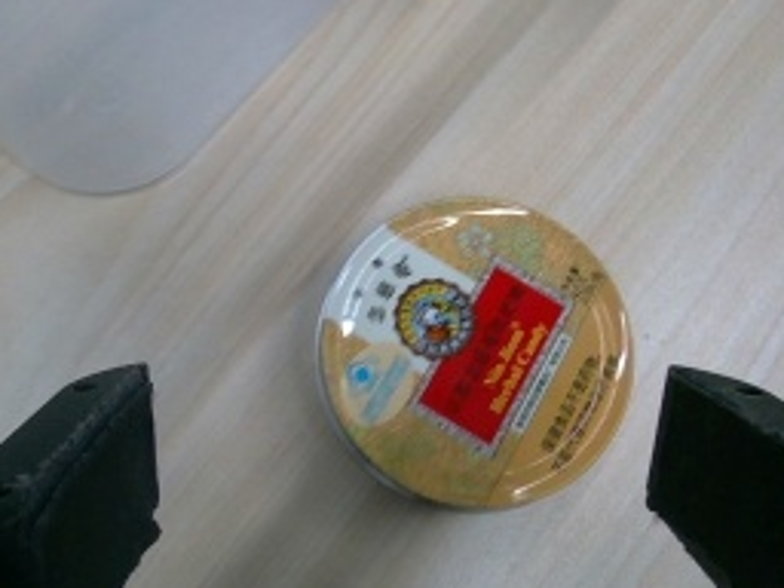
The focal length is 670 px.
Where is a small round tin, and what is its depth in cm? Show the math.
Location: (479, 353)
Endpoints: (320, 353), (629, 353)
Span in the image = 629 - 320 = 309 px
Physical span: about 6.8 cm
Distance from the camera = focal length * physical span / span in the image = 670 * 6.8 / 309 = 14.7 cm
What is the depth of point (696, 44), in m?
0.189
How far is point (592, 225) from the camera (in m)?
0.177
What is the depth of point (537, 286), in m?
0.148
